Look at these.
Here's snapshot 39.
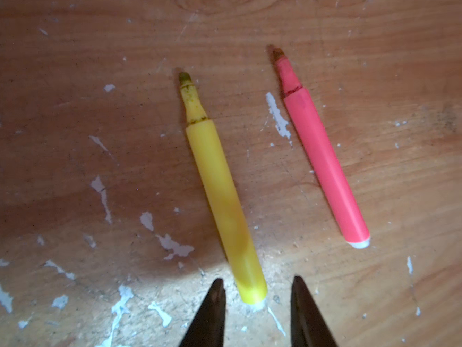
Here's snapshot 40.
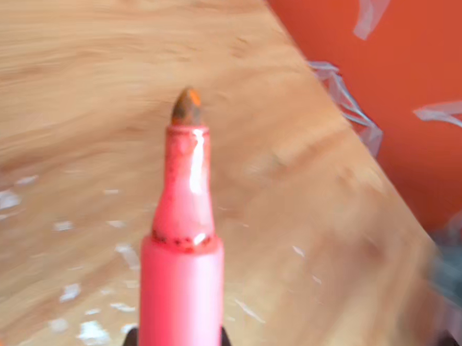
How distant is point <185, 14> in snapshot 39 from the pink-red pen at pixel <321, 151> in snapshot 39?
0.105 m

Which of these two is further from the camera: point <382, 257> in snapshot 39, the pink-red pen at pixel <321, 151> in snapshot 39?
Point <382, 257> in snapshot 39

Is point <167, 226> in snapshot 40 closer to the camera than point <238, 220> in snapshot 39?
Yes

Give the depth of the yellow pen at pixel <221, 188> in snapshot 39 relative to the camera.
0.122 m

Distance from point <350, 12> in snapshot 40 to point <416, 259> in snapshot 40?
0.395 m

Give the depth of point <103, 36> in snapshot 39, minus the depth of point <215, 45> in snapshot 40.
-0.363 m

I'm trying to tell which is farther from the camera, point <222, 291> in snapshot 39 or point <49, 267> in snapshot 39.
Point <49, 267> in snapshot 39

